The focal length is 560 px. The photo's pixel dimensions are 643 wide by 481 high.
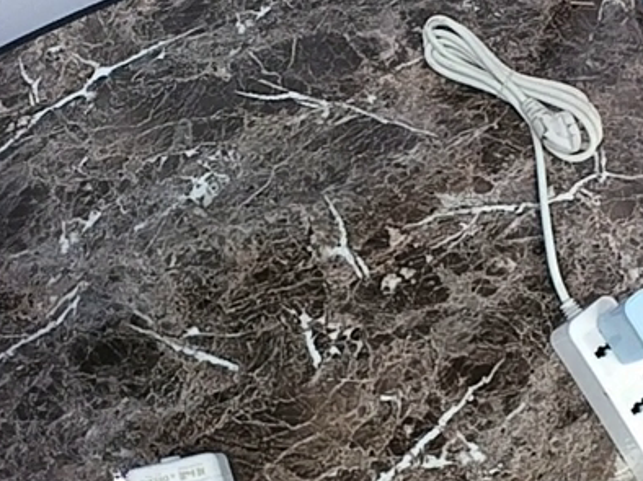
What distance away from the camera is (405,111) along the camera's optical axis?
455mm

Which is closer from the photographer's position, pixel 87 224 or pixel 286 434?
pixel 286 434

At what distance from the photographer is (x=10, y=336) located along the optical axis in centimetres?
37.6

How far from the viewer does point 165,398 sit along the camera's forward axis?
0.364 meters

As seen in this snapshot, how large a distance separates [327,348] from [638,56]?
1.417ft

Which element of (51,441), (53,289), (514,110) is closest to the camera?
(51,441)

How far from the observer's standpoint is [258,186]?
16.78 inches

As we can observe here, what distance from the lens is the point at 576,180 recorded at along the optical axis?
17.11 inches

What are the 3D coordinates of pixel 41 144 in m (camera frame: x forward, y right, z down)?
(0.439, -0.242, -0.083)

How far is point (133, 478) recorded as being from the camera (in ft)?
0.959

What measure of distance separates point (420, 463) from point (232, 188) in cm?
24.4

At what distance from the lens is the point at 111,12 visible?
19.56 inches

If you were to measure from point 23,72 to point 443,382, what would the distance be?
46.2 cm

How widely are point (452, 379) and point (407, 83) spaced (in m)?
0.249

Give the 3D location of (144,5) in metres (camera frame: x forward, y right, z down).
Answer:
(0.499, -0.173, -0.231)

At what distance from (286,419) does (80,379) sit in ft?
0.491

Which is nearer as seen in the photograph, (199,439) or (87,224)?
(199,439)

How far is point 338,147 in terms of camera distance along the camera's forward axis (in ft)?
1.444

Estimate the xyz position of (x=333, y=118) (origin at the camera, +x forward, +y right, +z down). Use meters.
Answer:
(0.451, 0.010, -0.100)

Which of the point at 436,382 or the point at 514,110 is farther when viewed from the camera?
the point at 514,110

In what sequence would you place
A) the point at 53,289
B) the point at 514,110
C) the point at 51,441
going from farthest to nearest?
the point at 514,110 → the point at 53,289 → the point at 51,441

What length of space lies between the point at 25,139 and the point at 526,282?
433 millimetres

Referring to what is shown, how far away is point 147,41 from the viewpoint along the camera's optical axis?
0.481 metres
